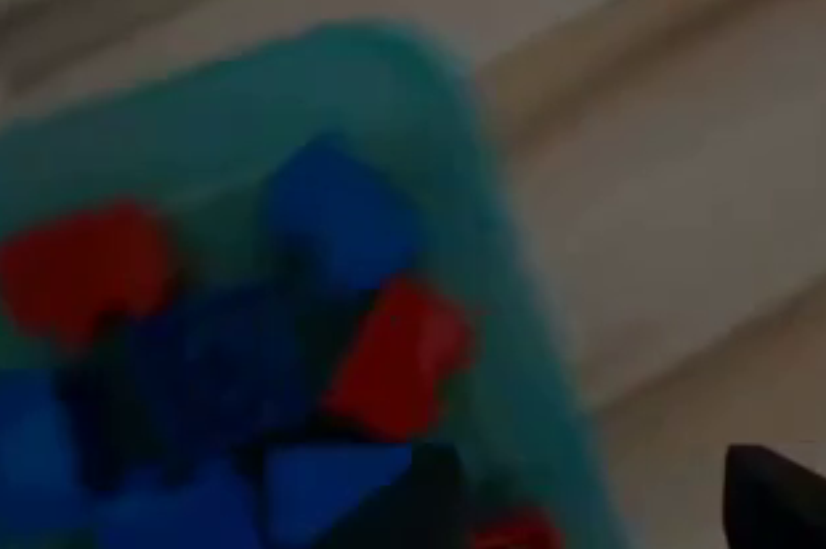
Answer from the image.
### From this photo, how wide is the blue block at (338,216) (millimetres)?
23mm

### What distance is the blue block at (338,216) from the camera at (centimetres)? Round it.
18cm

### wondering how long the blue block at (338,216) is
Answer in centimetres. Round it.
3cm

